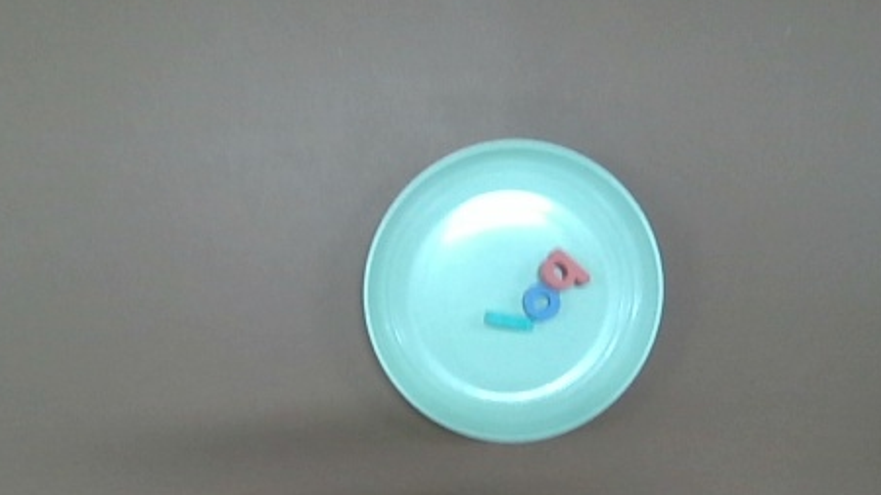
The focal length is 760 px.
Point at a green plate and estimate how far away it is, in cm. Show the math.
Location: (464, 237)
Edge pixels: (513, 139), (513, 441)
Apparent size = 441 - 139 = 302 px
Real size ~ 19.9 cm
Depth = focal length * real size / apparent size = 760 * 19.9 / 302 = 50.1 cm
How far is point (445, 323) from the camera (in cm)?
52.0
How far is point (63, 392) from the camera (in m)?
0.526
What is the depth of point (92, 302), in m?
0.519
